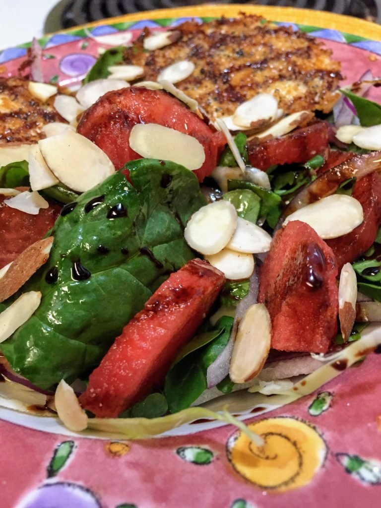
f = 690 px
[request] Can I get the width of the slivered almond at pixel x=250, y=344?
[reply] 9 mm
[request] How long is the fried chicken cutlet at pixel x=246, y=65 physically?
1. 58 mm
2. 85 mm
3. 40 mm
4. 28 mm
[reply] 2.
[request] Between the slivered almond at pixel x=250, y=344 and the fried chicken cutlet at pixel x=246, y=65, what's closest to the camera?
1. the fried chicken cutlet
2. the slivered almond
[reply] 2.
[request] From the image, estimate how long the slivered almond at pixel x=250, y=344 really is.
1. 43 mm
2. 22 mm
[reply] 2.
